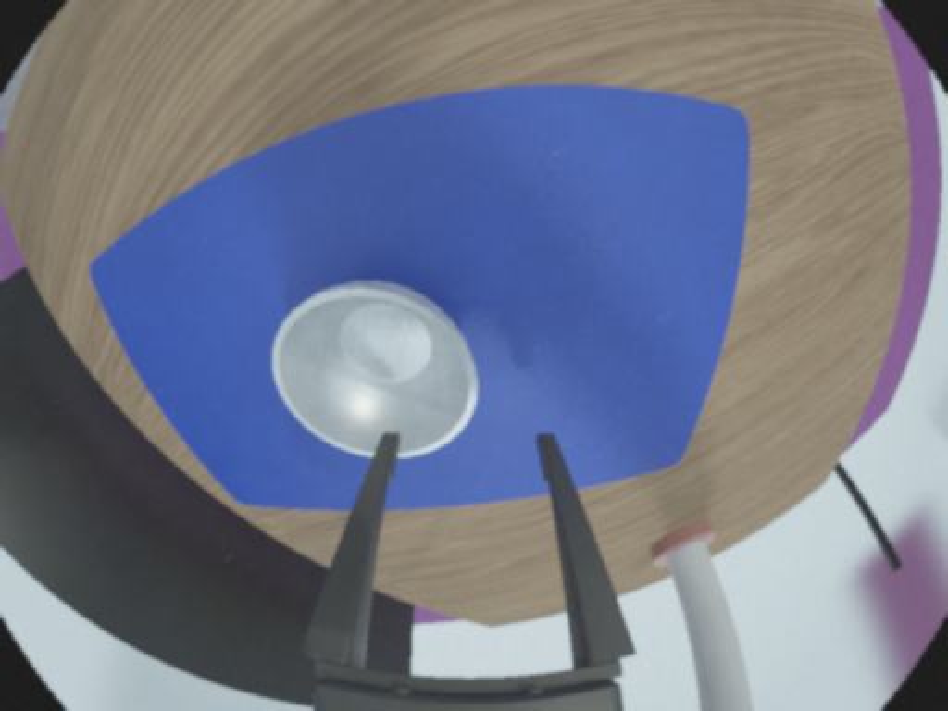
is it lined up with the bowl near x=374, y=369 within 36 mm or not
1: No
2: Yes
1
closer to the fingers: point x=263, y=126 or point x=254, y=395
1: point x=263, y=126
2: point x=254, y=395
2
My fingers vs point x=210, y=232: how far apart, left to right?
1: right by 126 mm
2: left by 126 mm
2
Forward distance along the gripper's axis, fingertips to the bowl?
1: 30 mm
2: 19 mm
1
